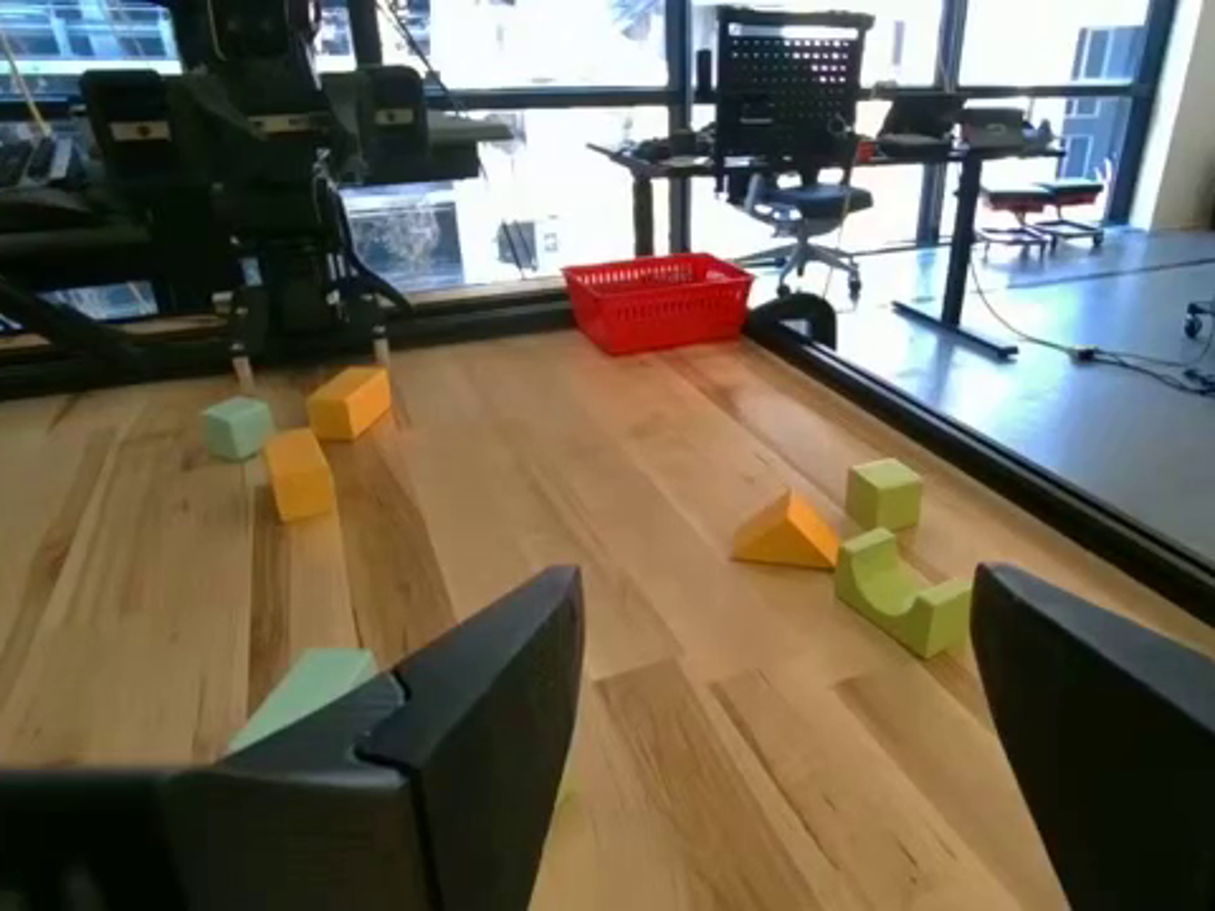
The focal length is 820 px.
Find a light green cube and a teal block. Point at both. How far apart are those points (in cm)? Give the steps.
Light green cube: pixel (882, 482), depth ~ 44.9 cm
Teal block: pixel (241, 428), depth ~ 52.4 cm
Offset across the image ~ 39.7 cm
Depth offset = 52.4 - 44.9 = 7.5 cm
Total distance = sqrt(offset across the image**2 + depth offset**2) = sqrt(39.7**2 + 7.5**2) = 40.4 cm
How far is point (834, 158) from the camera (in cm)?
257.8
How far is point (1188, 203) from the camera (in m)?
5.309
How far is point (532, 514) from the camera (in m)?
0.473
